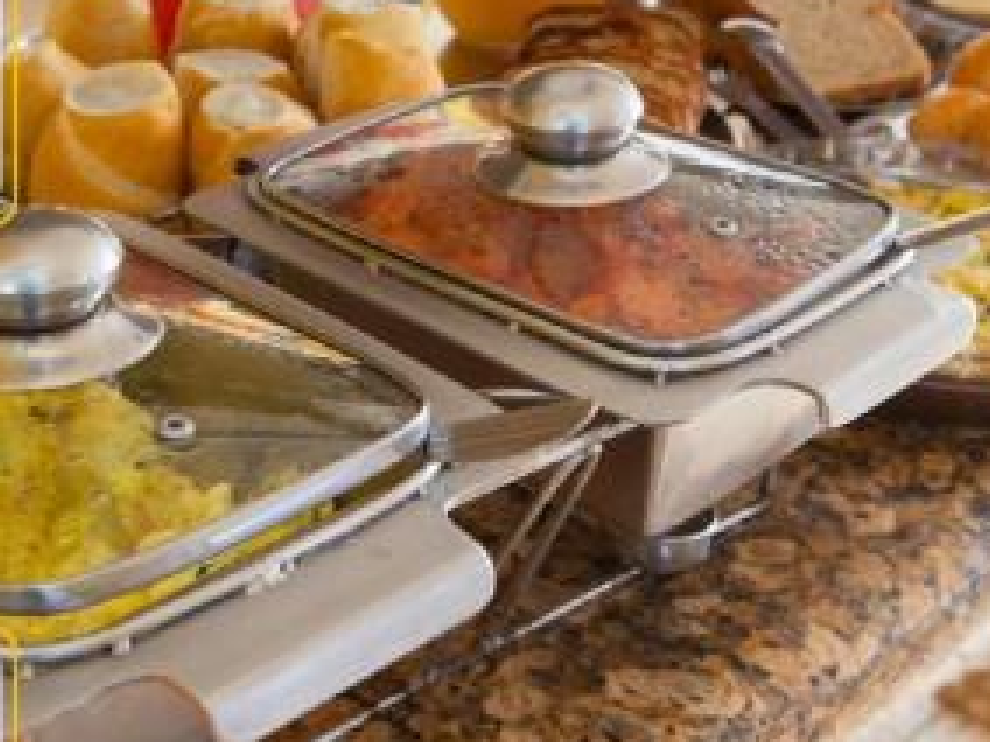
farther one between the stainless steel chafing dish at (x=610, y=274) and the chafing dish lid at (x=61, y=435)	the stainless steel chafing dish
